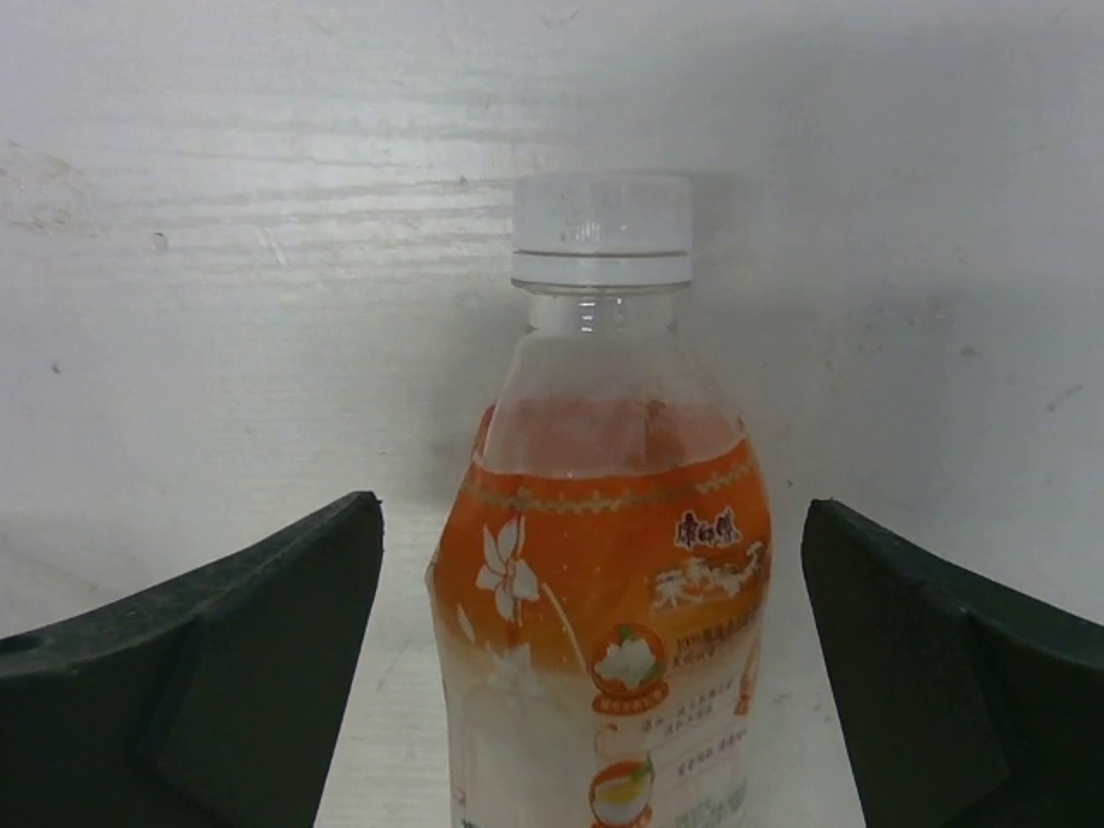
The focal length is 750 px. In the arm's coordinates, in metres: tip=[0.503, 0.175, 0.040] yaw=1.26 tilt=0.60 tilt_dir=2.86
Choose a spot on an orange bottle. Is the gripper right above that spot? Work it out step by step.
Orange bottle: at (597, 570)
Going straight down, the gripper lands at: (590, 504)
Gap right in the picture ≈ 0.002 m
Gap up in the picture ≈ 0.005 m (measured in the arm's xy plane; from this camera angle, the point appears below the landing spot)
Picture right, in the arm's axes = (cos(yaw), sin(yaw)) = (cos(1.26), sin(1.26)) = (0.306, 0.952)
Picture up, in the arm's axes = (-sin(yaw), cos(yaw)) = (-0.952, 0.306)
Move = gap right * picture right + gap up * picture up = 0.002 * (0.306, 0.952) + 0.005 * (-0.952, 0.306) = (-0.004, 0.003) m
New position = tip + move = (0.503, 0.175) + (-0.004, 0.003) = (0.499, 0.178) m
Length of the move = sqrt((-0.004)^2 + 0.003^2) = 0.005 m
Lined up (within 0.02 m)? 0.005 < 0.02, so yes
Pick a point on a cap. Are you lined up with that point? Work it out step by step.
Cap: at (602, 223)
Going straight down, the gripper lands at: (590, 504)
Gap right in the picture ≈ 0.002 m
Gap up in the picture ≈ 0.054 m
Picture right, in the arm's axes = (cos(yaw), sin(yaw)) = (cos(1.26), sin(1.26)) = (0.306, 0.952)
Picture up, in the arm's axes = (-sin(yaw), cos(yaw)) = (-0.952, 0.306)
Move = gap right * picture right + gap up * picture up = 0.002 * (0.306, 0.952) + 0.054 * (-0.952, 0.306) = (-0.051, 0.018) m
New position = tip + move = (0.503, 0.175) + (-0.051, 0.018) = (0.452, 0.193) m
Length of the move = sqrt((-0.051)^2 + 0.018^2) = 0.054 m
Lined up (within 0.02 m)? 0.054 >= 0.02, so no
